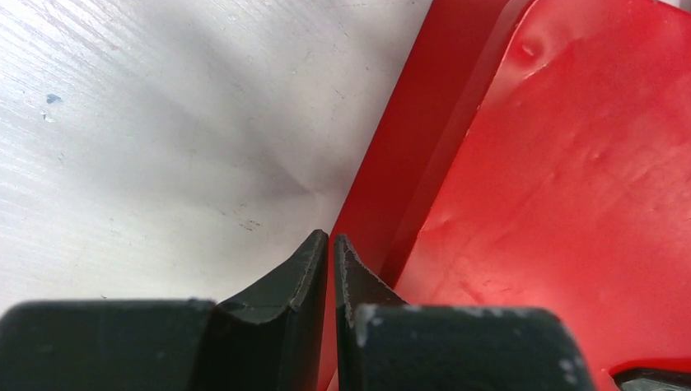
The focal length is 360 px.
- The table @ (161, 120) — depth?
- Estimated at 12.6 centimeters.
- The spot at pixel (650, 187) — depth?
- That's 12.6 centimeters.
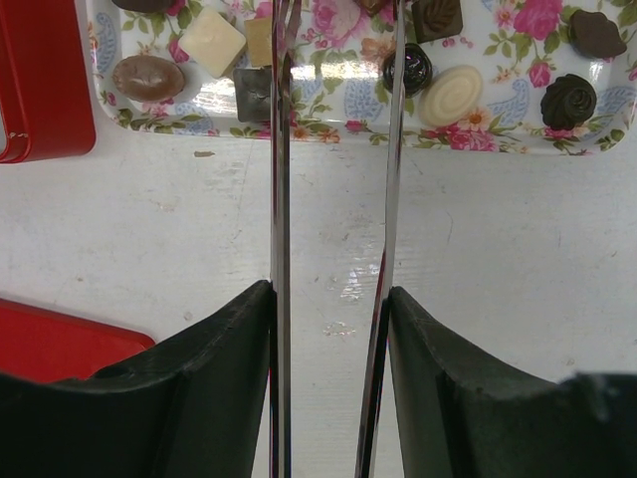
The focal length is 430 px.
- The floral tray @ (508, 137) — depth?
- Estimated at 23.7 centimeters.
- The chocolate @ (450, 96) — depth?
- That's 22.7 centimeters.
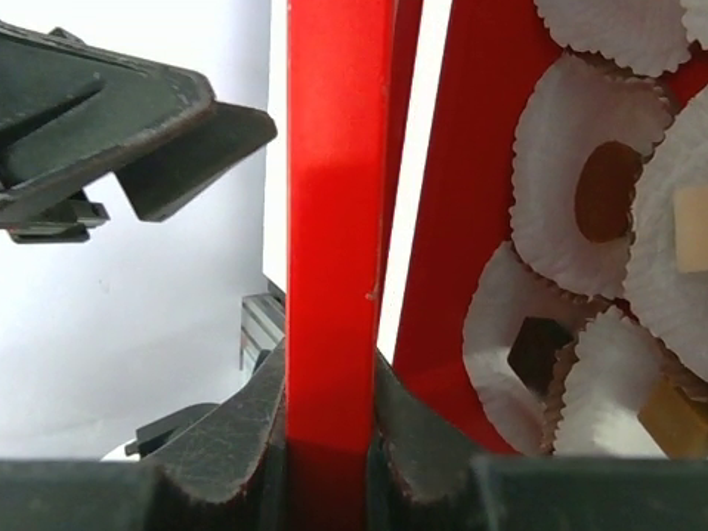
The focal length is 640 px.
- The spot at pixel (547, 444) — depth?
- Estimated at 30.1 centimeters.
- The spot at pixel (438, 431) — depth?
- That's 9.0 centimeters.
